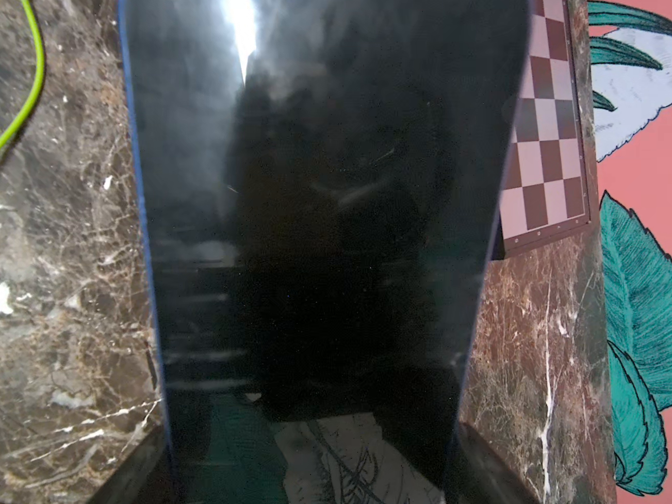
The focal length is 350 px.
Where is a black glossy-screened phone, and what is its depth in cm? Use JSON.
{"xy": [326, 60], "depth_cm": 6.0}
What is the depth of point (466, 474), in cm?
8.0
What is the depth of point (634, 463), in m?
0.42
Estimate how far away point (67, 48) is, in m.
0.15
